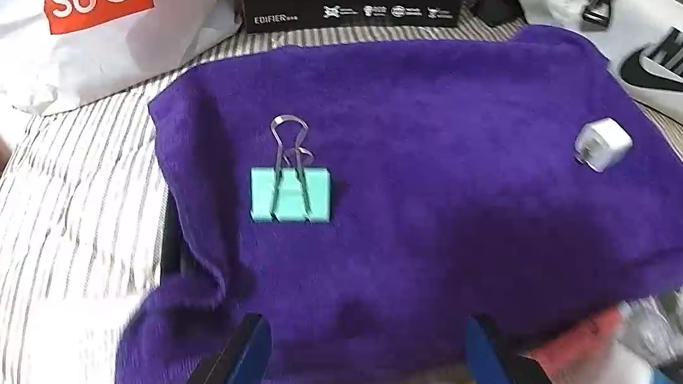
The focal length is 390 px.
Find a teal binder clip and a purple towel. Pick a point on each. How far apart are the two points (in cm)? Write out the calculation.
Teal binder clip: at (295, 191), depth ≈ 20.1 cm
Purple towel: at (464, 202), depth ≈ 22.1 cm
Offset across the image ≈ 9.4 cm
Depth offset = 22.1 - 20.1 = 2.0 cm
Total distance = √(offset across the image² + depth offset²) = √(9.4² + 2.0²) = 9.6 cm
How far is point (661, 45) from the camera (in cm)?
25.2
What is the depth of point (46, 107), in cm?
25.0
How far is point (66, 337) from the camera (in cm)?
15.7
